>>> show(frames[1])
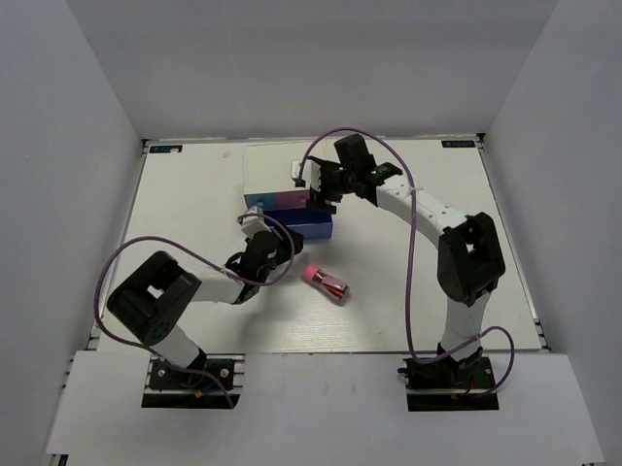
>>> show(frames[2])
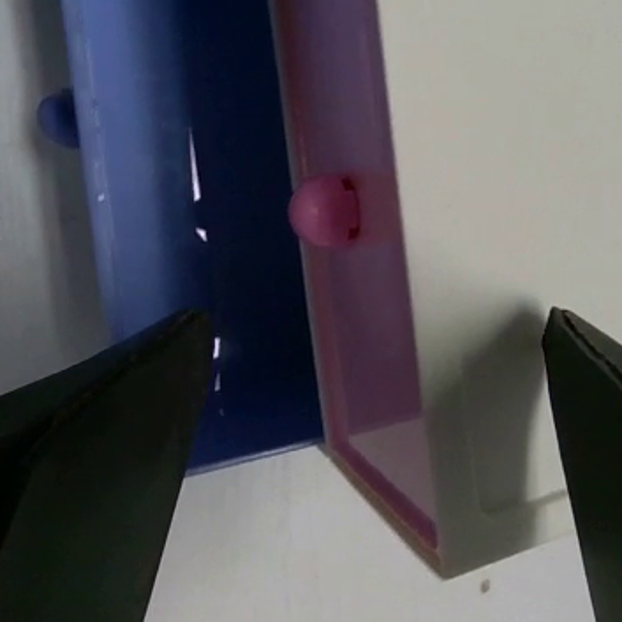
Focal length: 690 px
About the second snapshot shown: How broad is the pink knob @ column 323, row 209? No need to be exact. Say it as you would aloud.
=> Seventeen millimetres.
